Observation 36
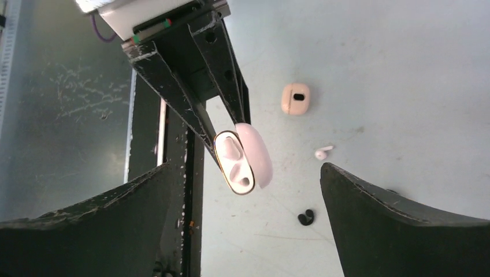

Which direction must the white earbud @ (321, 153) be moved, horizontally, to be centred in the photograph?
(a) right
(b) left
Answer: (b)
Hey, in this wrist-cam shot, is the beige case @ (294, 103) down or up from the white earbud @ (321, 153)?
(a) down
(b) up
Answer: (b)
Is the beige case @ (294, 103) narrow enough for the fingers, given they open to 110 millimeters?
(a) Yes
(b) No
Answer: (a)
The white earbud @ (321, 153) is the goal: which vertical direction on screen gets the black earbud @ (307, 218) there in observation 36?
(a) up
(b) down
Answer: (a)
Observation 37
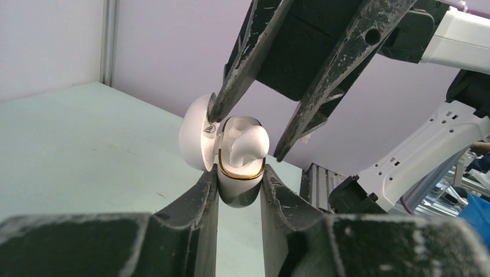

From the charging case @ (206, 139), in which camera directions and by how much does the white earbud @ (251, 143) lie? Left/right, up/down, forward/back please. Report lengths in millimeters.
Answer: Right: 19 millimeters, then down: 2 millimeters, then back: 4 millimeters.
